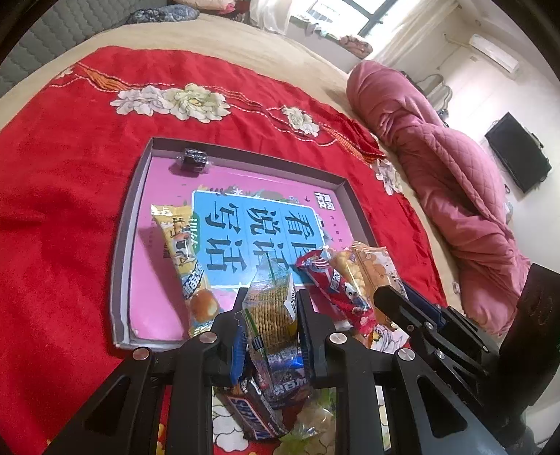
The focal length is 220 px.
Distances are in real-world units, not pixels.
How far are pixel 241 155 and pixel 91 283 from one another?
0.227m

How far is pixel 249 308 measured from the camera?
95 mm

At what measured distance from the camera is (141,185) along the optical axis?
8.02 inches

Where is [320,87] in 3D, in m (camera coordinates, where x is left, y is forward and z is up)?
(-0.158, 0.741, 0.544)

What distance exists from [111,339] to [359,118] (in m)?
0.904

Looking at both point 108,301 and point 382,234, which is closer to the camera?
point 108,301

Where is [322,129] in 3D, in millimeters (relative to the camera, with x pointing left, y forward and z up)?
(-95, 468, 223)

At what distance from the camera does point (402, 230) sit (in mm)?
428

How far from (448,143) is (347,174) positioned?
444 millimetres

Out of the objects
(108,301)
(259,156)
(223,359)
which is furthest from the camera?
(259,156)

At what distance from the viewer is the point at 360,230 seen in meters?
0.321

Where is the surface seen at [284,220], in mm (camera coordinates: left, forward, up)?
(-5, 279, 9)

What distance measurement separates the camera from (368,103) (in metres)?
0.657

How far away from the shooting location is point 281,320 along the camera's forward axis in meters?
0.091

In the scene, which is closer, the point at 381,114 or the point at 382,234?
the point at 382,234

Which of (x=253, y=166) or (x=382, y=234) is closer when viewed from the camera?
(x=253, y=166)

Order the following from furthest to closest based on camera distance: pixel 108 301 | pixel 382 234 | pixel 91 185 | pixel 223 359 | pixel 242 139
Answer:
pixel 382 234 → pixel 242 139 → pixel 91 185 → pixel 108 301 → pixel 223 359

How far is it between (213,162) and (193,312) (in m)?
0.186

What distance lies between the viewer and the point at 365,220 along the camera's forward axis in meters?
0.319

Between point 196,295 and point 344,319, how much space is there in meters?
0.157

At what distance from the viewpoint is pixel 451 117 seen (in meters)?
1.945

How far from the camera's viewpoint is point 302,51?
1.102m

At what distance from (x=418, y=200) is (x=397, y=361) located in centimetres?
70.8
